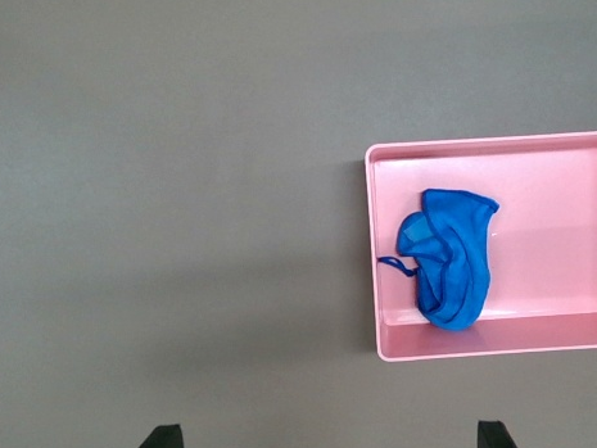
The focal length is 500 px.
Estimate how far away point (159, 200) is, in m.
0.639
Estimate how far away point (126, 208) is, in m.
0.641
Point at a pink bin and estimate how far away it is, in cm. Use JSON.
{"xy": [565, 224], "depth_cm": 64.1}
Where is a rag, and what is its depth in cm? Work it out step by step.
Pixel: (448, 261)
Edges: (422, 313), (460, 190)
Size in pixels = sqrt((460 - 422)**2 + (313 - 190)**2) = 129 px
Real size ~ 16.2 cm
Distance = focal length * real size / size in pixels = 500 * 16.2 / 129 = 62.8 cm
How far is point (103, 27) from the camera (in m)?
0.607
